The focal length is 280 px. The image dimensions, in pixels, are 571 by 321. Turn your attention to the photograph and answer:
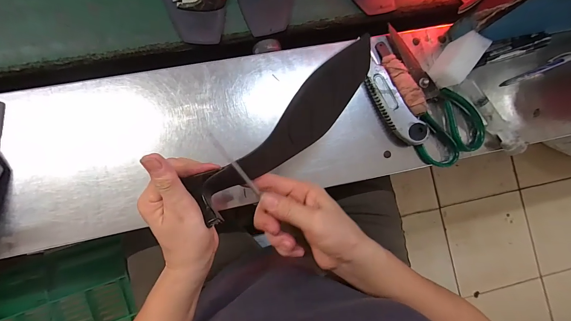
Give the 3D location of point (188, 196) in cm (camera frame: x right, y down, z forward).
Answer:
(-8.6, 3.2, 25.3)

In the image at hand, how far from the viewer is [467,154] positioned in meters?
0.41

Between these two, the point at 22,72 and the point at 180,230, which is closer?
the point at 180,230

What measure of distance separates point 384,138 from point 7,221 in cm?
49.1

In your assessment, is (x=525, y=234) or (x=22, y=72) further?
(x=525, y=234)

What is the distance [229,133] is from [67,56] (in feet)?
0.78

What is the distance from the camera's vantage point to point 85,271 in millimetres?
560

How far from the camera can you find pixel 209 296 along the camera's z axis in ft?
1.24

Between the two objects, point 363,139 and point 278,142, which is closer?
point 278,142

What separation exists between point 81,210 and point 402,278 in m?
0.38

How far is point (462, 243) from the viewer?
4.422 ft

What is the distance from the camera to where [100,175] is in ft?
1.16

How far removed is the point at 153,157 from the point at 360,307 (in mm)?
213

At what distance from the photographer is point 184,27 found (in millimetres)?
396

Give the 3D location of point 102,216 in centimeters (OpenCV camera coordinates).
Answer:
(-22.7, 6.9, 35.2)

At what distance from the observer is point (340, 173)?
1.293ft

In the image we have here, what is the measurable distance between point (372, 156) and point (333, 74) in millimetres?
176

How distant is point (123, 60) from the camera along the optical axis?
0.39 metres

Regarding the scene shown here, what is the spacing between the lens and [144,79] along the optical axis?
0.37m

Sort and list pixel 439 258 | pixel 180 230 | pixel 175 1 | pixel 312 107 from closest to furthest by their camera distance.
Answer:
pixel 180 230 → pixel 312 107 → pixel 175 1 → pixel 439 258

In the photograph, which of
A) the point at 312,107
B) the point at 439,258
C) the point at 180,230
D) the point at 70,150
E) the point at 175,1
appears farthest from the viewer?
the point at 439,258

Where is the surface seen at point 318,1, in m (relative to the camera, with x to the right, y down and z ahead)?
(0.049, -0.237, 0.423)

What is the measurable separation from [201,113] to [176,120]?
0.03 metres
